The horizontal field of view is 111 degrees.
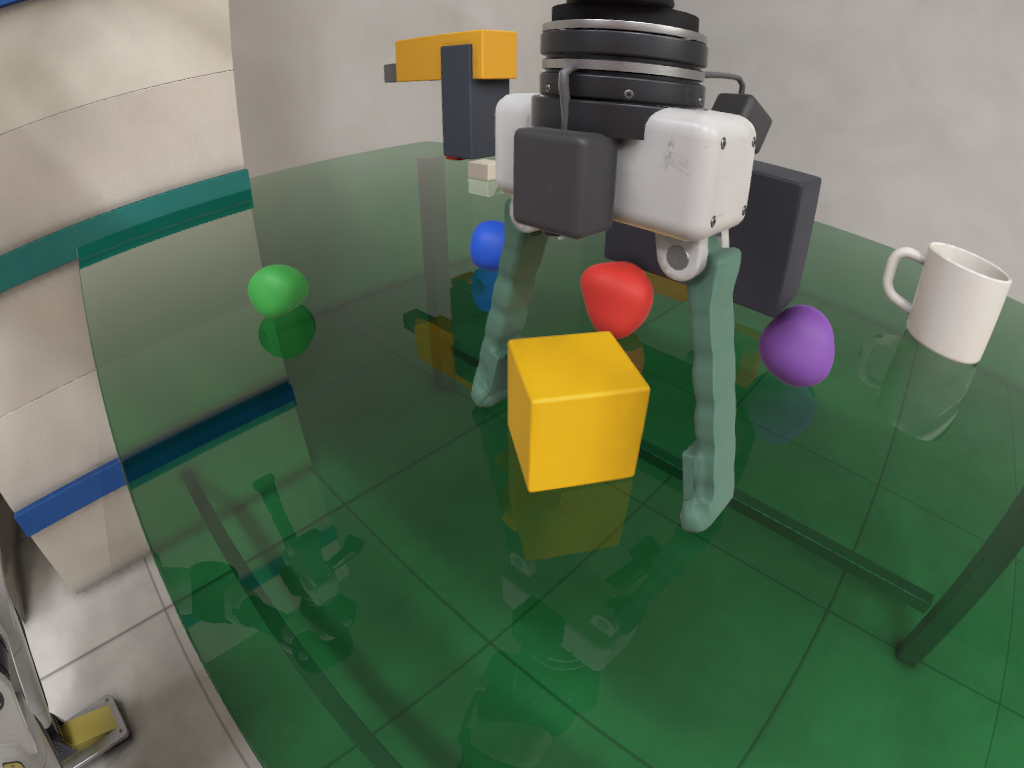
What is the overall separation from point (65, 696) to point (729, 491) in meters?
1.25

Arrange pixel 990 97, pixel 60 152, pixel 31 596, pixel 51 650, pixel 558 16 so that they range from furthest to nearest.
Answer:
pixel 990 97
pixel 31 596
pixel 51 650
pixel 60 152
pixel 558 16

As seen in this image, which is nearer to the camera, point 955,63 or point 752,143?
point 752,143

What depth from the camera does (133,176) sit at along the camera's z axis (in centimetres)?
72.3

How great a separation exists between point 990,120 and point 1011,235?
478 millimetres

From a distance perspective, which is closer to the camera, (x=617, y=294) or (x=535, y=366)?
(x=535, y=366)

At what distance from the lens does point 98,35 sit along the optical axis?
55.4cm

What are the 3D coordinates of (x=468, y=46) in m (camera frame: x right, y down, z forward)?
(-0.045, -0.350, 0.471)

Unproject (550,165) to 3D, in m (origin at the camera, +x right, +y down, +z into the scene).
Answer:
(0.013, -0.072, 0.165)

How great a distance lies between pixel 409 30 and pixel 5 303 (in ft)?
5.83

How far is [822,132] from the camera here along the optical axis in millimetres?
1877

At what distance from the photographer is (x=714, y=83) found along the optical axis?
212.9 cm

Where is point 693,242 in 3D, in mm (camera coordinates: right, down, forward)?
(63, -49, 172)

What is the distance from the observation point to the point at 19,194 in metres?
0.57

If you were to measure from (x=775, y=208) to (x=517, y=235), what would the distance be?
167mm

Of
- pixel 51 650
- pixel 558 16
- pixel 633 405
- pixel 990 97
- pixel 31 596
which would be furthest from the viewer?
pixel 990 97

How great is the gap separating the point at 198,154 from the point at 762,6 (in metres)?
2.35

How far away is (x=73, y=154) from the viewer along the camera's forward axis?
2.036 feet

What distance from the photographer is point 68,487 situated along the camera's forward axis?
2.627 feet

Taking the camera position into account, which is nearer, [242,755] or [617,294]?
[617,294]

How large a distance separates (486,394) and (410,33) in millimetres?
2075

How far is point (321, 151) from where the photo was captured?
1756 millimetres

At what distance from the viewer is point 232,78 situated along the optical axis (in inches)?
30.57
